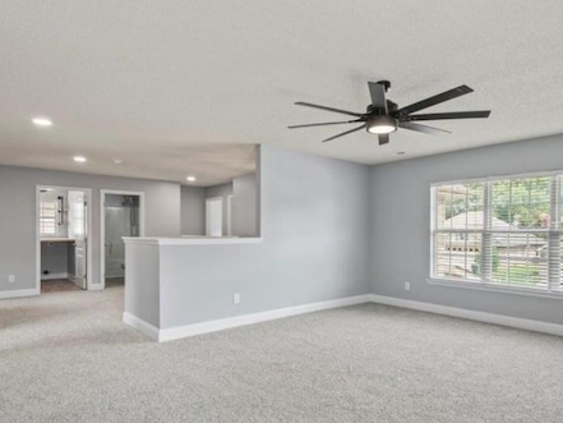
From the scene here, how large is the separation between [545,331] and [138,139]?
5.43 meters

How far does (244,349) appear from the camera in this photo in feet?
13.1

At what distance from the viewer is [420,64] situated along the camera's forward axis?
2711 mm

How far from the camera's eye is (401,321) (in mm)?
5139

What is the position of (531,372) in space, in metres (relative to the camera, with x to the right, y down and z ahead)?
(2.13, 1.37, 3.31)

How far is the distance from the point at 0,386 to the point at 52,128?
270cm

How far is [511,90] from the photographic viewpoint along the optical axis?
3.17 metres

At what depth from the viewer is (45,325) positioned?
16.5 ft

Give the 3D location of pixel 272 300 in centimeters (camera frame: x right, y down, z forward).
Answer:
(-12, 121, 535)

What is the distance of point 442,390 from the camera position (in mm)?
2957

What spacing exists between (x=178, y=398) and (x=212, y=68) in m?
2.38

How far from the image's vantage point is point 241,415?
259 centimetres

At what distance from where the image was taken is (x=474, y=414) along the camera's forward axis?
2.57 metres

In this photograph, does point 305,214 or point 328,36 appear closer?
point 328,36

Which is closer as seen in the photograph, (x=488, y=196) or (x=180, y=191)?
(x=488, y=196)

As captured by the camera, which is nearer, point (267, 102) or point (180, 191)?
point (267, 102)

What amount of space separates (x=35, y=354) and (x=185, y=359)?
148 cm

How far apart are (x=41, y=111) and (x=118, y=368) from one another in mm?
2516

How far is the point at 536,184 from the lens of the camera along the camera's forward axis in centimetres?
477

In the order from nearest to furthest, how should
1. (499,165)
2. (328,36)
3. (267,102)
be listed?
(328,36) → (267,102) → (499,165)

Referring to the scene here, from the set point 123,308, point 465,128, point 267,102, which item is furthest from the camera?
point 123,308

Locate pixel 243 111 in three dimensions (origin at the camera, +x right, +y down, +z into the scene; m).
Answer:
(-0.36, -0.96, 3.85)

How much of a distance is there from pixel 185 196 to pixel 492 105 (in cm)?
796
